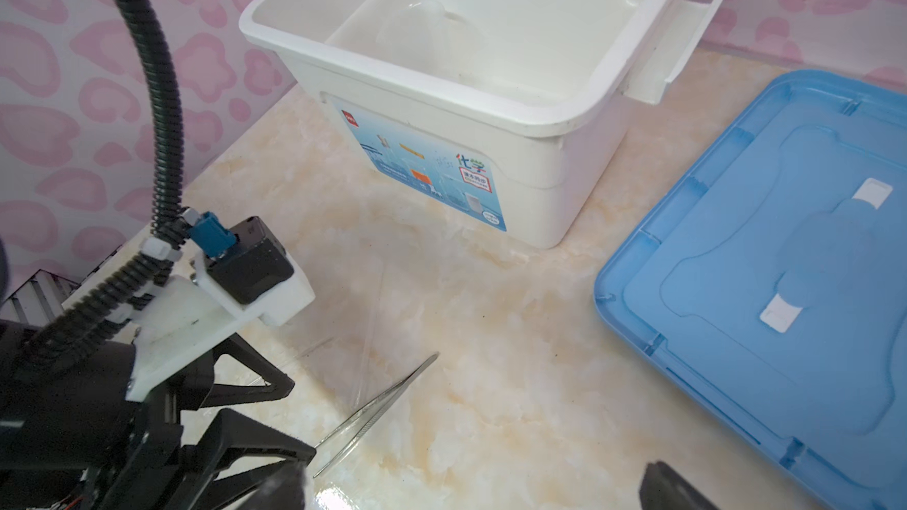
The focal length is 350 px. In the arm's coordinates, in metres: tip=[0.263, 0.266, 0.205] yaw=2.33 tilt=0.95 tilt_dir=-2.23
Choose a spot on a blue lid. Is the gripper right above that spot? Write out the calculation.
Blue lid: at (784, 286)
Going straight down, the gripper lands at: (524, 477)
Offset right in the picture ≈ 0.220 m
Offset up in the picture ≈ 0.125 m
Picture right, in the arm's axes = (cos(yaw), sin(yaw)) = (cos(2.33), sin(2.33)) = (-0.688, 0.725)
Picture up, in the arm's axes = (-sin(yaw), cos(yaw)) = (-0.725, -0.688)
Move = offset right · picture right + offset up · picture up = 0.220 · (-0.688, 0.725) + 0.125 · (-0.725, -0.688) = (-0.242, 0.074) m
Target = tip + move = (0.263, 0.266) + (-0.242, 0.074) = (0.021, 0.340) m
Distance to move = √((-0.242)² + 0.074²) = 0.253 m
Lined up (within 0.02 m)? 0.253 ≥ 0.02, so no
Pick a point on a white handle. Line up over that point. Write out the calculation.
White handle: at (654, 72)
Going straight down, the gripper lands at: (524, 477)
Offset right in the picture ≈ 0.104 m
Offset up in the picture ≈ 0.198 m
Picture right, in the arm's axes = (cos(yaw), sin(yaw)) = (cos(2.33), sin(2.33)) = (-0.688, 0.725)
Picture up, in the arm's axes = (-sin(yaw), cos(yaw)) = (-0.725, -0.688)
Move = offset right · picture right + offset up · picture up = 0.104 · (-0.688, 0.725) + 0.198 · (-0.725, -0.688) = (-0.215, -0.061) m
Target = tip + move = (0.263, 0.266) + (-0.215, -0.061) = (0.048, 0.205) m
Distance to move = √((-0.215)² + (-0.061)²) = 0.223 m
Lined up before moving (within 0.02 m)? 0.223 ≥ 0.02, so no
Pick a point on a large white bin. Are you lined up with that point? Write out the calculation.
Large white bin: at (531, 85)
Going straight down, the gripper lands at: (524, 477)
Offset right in the picture ≈ 0.042 m
Offset up in the picture ≈ 0.401 m
Picture right, in the arm's axes = (cos(yaw), sin(yaw)) = (cos(2.33), sin(2.33)) = (-0.688, 0.725)
Picture up, in the arm's axes = (-sin(yaw), cos(yaw)) = (-0.725, -0.688)
Move = offset right · picture right + offset up · picture up = 0.042 · (-0.688, 0.725) + 0.401 · (-0.725, -0.688) = (-0.320, -0.245) m
Target = tip + move = (0.263, 0.266) + (-0.320, -0.245) = (-0.057, 0.021) m
Distance to move = √((-0.320)² + (-0.245)²) = 0.403 m
Lined up (within 0.02 m)? 0.403 ≥ 0.02, so no
